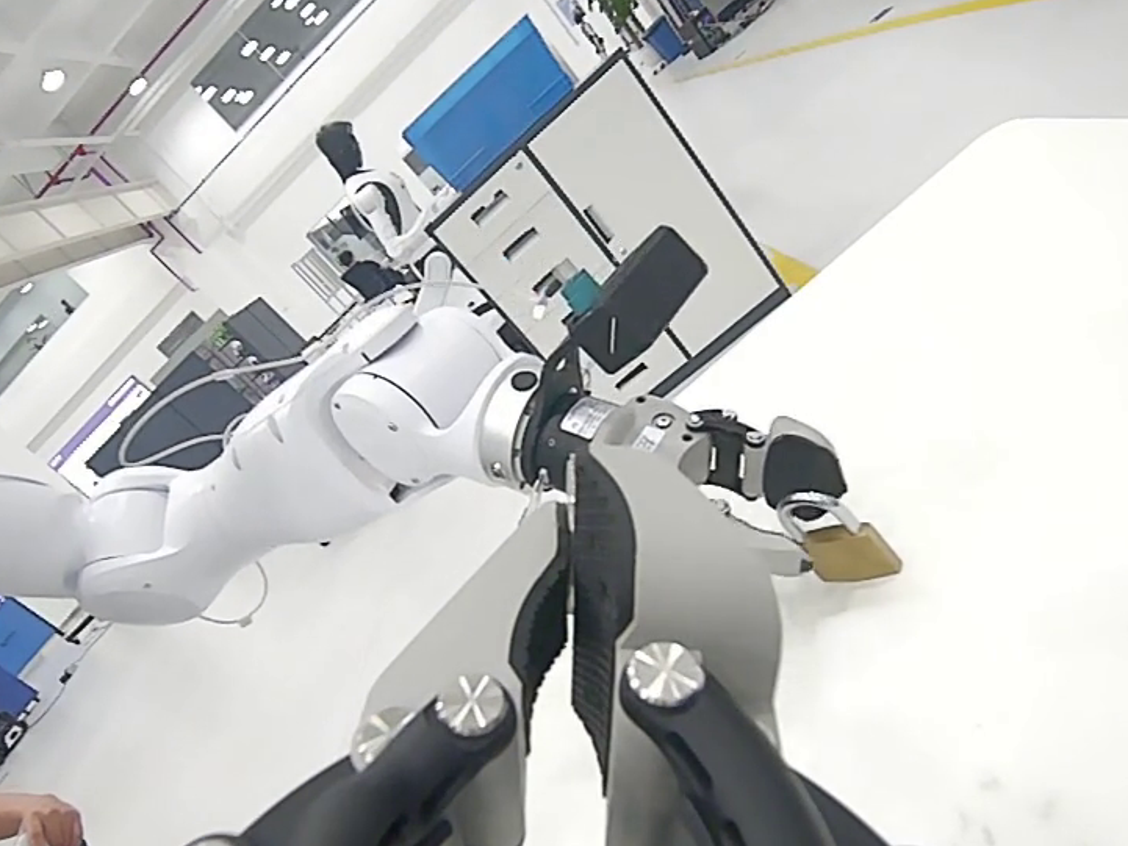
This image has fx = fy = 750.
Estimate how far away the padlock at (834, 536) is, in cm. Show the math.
Real size ≈ 5.7 cm
Edges: (797, 492), (869, 579)
Apparent size = √((869 - 797)² + (579 - 492)²) = 113 px
Depth = focal length × real size / apparent size = 750 × 5.7 / 113 = 37.8 cm
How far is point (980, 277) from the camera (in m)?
0.478
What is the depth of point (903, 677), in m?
0.324
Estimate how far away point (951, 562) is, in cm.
34.7
